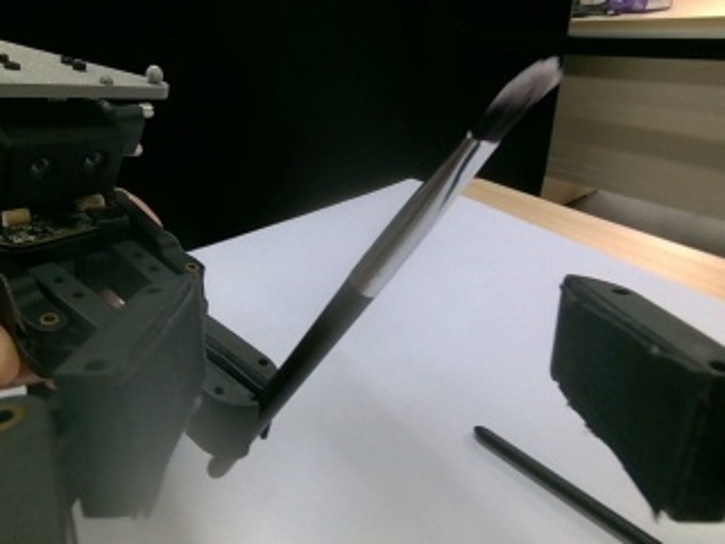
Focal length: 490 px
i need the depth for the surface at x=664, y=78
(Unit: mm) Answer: about 1343 mm
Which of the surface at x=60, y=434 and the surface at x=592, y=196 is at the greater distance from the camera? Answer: the surface at x=592, y=196
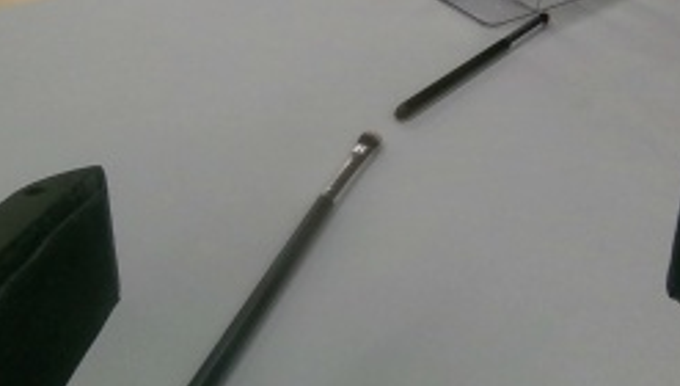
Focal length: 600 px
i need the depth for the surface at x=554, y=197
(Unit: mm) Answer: about 261 mm
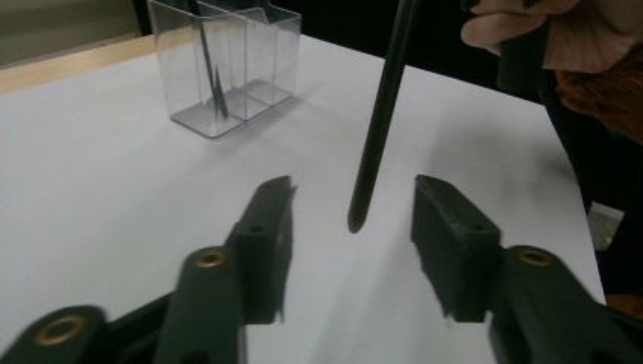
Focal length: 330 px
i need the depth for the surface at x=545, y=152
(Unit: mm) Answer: about 355 mm
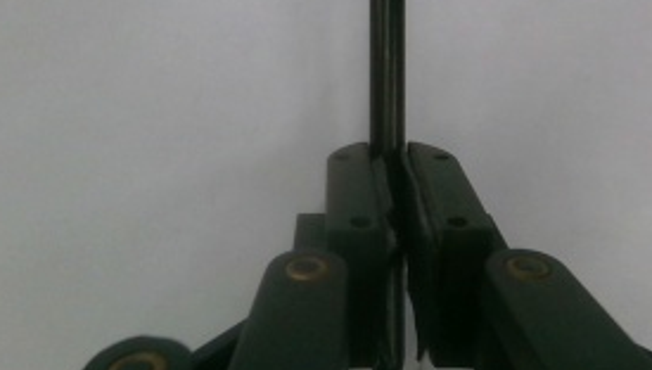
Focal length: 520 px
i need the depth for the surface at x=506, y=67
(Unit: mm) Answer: about 127 mm
